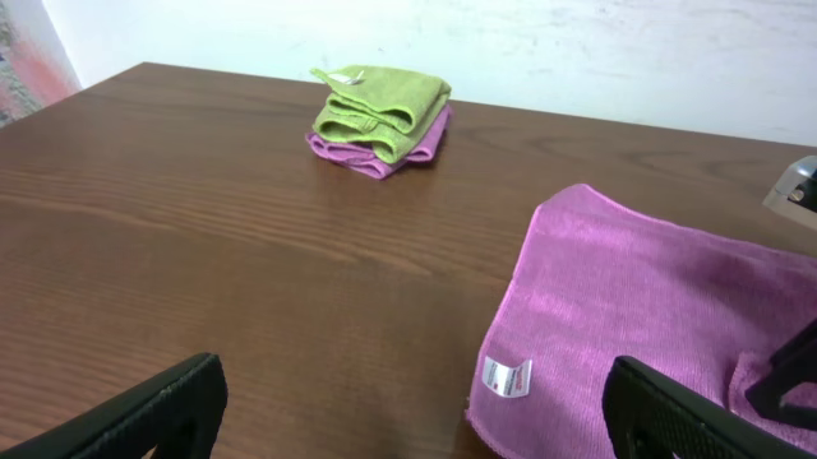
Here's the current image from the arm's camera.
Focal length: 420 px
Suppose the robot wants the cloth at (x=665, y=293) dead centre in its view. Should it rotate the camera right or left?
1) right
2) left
1) right

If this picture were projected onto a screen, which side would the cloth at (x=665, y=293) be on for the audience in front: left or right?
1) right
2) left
1) right

